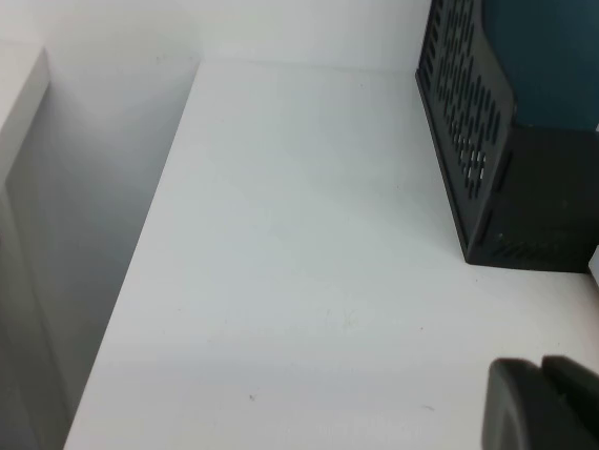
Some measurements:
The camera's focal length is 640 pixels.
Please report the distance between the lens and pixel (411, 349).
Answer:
approximately 0.321 m
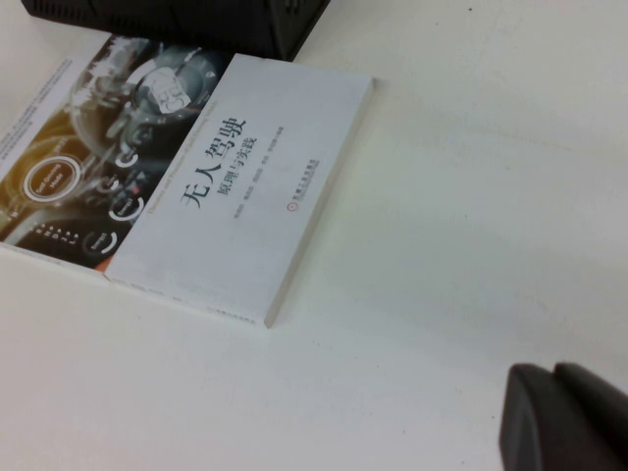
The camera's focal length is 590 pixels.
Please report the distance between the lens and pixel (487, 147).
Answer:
approximately 0.372 m
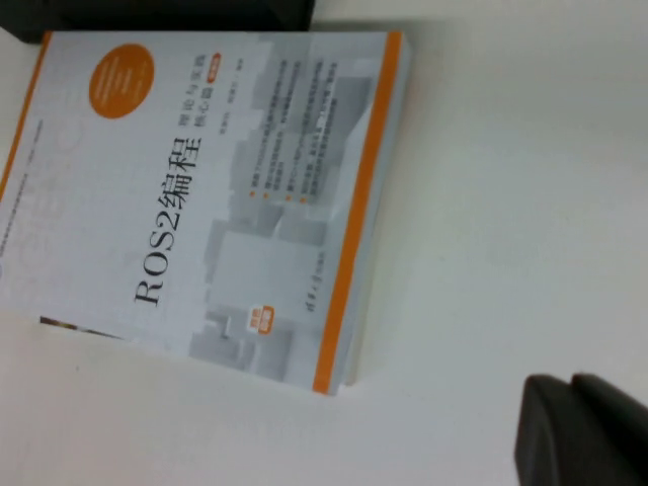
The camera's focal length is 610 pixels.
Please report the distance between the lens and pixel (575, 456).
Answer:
approximately 0.084 m
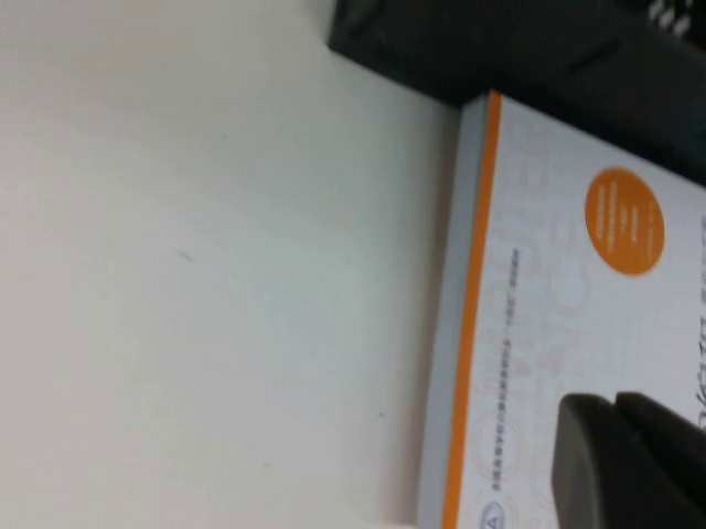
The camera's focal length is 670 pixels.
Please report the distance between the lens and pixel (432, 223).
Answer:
approximately 0.316 m
